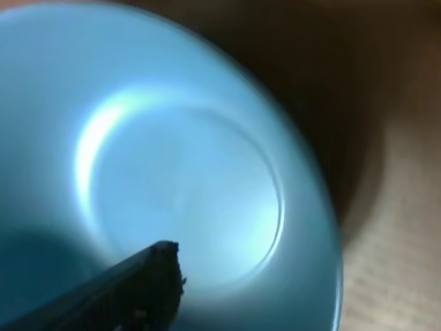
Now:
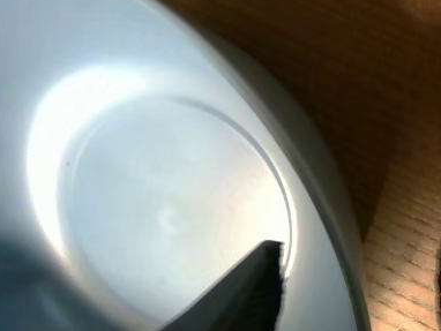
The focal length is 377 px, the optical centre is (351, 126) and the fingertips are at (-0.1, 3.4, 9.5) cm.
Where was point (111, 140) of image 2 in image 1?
[129, 141]
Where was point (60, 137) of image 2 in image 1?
[93, 145]
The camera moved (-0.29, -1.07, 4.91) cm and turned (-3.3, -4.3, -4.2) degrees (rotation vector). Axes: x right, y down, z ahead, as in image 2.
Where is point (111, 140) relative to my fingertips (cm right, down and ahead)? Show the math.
In image 1: (129, 141)
Lens distortion: small
Corrected for the turn = (129, 141) rotated by (3.3, 4.3, 4.2) degrees = (166, 104)
Disparity in x = 166 - 111 = 55 px
Pixels from centre = 166 - 351 = -185 px
Depth = (focal length × move right - pixels from centre × move ahead) / disparity = (377 × (-0.29) - (-185) × 4.91) / 55 = (-109.33 - (-908.35)) / 55 = 799.02 / 55 = 14.5 cm
Right of the camera ≈ -9.4 cm
Down from the camera ≈ 0.5 cm
Offset = (right, down, depth) - fingertips = (-9.4, 0.5, 14.5) - (-0.1, 3.4, 9.5) = (-9.3, -2.9, 5.0) cm
Between the fingers? no
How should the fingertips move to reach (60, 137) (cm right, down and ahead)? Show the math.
In image 1: (93, 145)
Lens distortion: small
Corrected for the turn = (93, 145) rotated by (3.3, 4.3, 4.2) degrees = (133, 106)
Disparity in x = 133 - 60 = 73 px
Pixels from centre = 133 - 351 = -218 px
Depth = (focal length × move right - pixels from centre × move ahead) / disparity = (377 × (-0.29) - (-218) × 4.91) / 73 = (-109.33 - (-1070.38)) / 73 = 961.05 / 73 = 13.2 cm
Right of the camera ≈ -10.4 cm
Down from the camera ≈ 0.4 cm
Offset = (right, down, depth) - fingertips = (-10.4, 0.4, 13.2) - (-0.1, 3.4, 9.5) = (-10.3, -3.0, 3.7) cm
Between the fingers? no
